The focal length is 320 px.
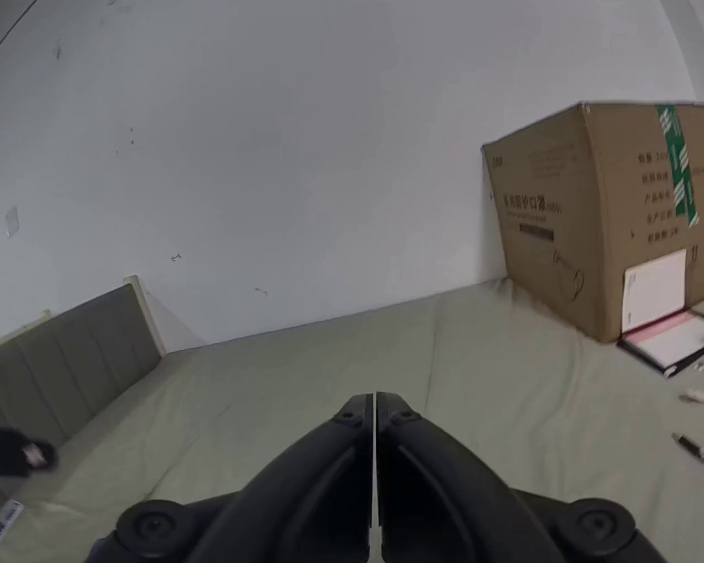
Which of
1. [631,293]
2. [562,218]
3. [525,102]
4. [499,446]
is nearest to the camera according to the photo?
[499,446]

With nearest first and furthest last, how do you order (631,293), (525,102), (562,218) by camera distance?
(631,293)
(562,218)
(525,102)

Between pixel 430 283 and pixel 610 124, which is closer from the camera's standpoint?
pixel 610 124

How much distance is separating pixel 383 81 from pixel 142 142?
1.022 m

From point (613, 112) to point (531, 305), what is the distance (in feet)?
1.847

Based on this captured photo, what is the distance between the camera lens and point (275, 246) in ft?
3.748

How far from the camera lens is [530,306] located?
794 millimetres

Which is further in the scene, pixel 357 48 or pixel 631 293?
pixel 357 48

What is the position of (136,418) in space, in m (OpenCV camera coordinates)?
(-0.638, 0.407, 0.737)

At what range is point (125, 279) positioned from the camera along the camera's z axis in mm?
1227

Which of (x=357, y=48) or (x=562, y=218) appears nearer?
(x=562, y=218)

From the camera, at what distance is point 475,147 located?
0.987 m

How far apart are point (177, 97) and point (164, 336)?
104.6 cm

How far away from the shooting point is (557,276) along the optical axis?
2.248 feet

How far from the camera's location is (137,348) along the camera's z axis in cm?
111.6

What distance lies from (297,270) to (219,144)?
570 millimetres

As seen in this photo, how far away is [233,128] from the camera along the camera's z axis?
1.034 m

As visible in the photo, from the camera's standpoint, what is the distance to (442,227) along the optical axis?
3.530 feet

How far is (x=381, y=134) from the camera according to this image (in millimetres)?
1007

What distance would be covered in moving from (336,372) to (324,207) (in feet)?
1.927

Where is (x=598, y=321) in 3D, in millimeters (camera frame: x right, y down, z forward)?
(516, 91, 524)

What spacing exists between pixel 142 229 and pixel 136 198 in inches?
5.50

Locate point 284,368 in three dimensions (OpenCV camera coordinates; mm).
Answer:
(-191, 247, 859)
